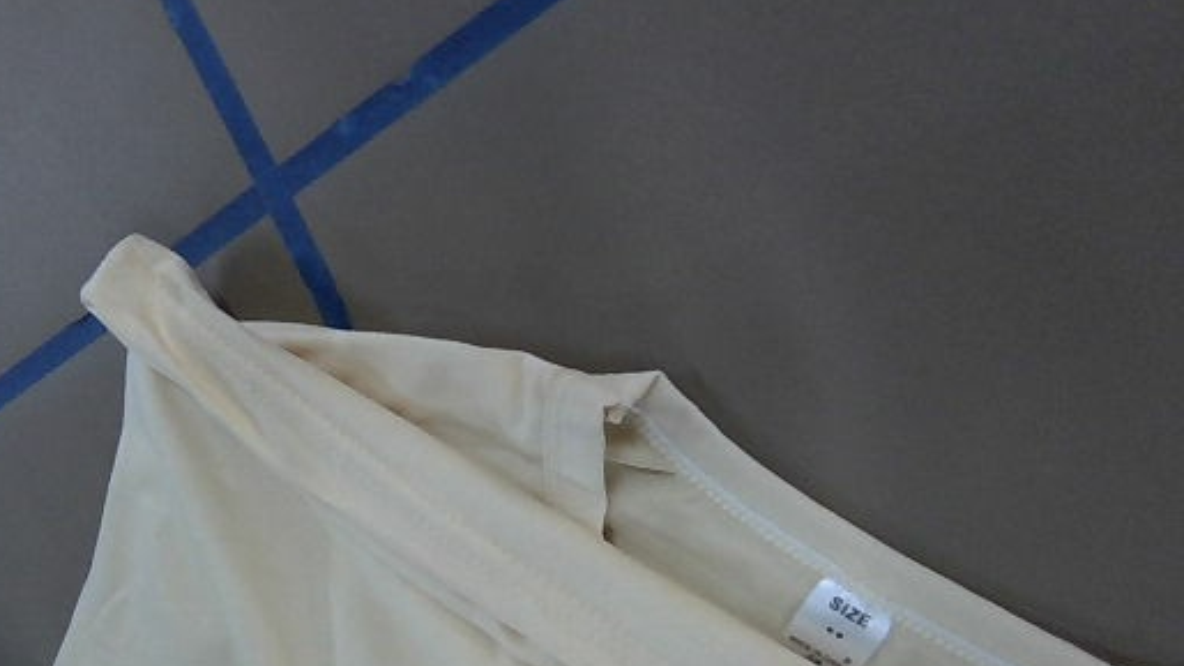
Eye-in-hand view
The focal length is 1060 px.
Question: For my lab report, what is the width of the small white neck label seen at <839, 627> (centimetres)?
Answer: 2.1

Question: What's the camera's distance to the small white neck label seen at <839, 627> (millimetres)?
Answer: 270

